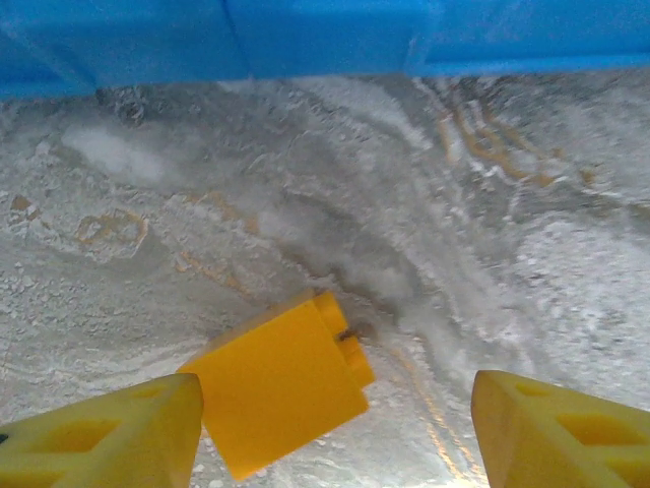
(1) how far the bin located at (305, 36) from gripper fingers
Solution: ~8.1 centimeters.
(2) Operator check: the yellow brick located at (279, 391) left or right of TCP?
Solution: Left.
